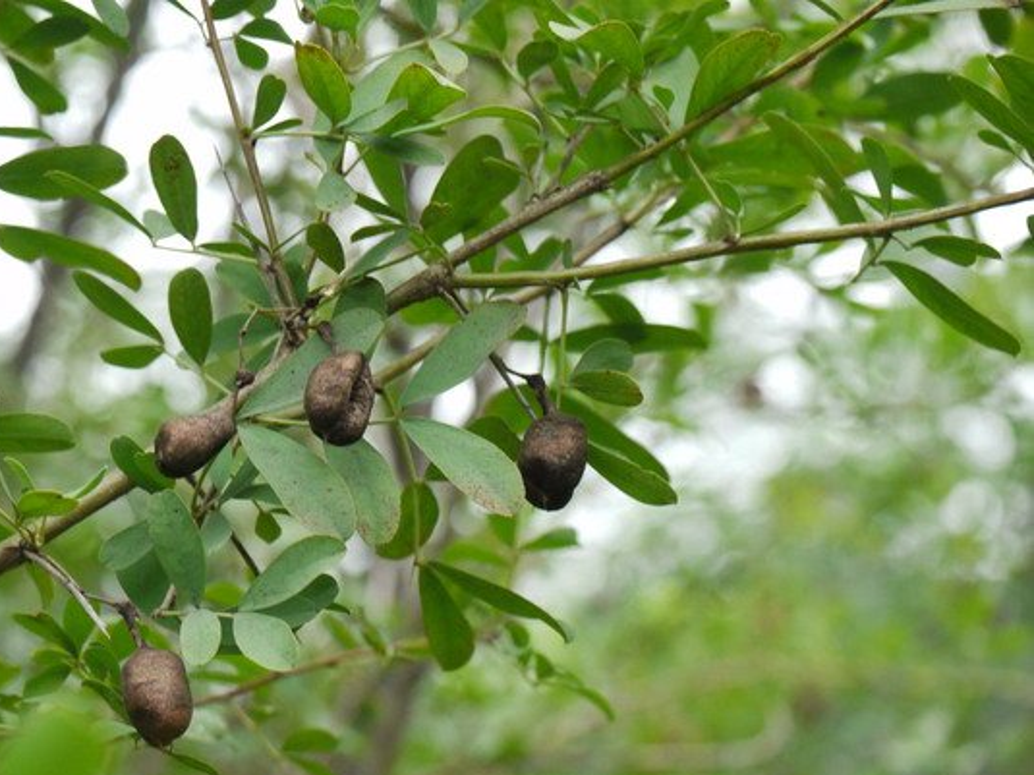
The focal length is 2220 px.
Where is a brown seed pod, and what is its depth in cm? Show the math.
Position in the image: (157, 694)
Edges: (145, 648), (167, 743)
Size in pixels = sqrt((167 - 145)^2 + (743 - 648)^2) = 98 px
True size ≈ 1.9 cm
Distance = focal length * true size / size in pixels = 2220 * 1.9 / 98 = 43.0 cm
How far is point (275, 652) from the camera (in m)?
0.446
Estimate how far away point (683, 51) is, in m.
0.508
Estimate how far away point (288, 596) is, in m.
0.458
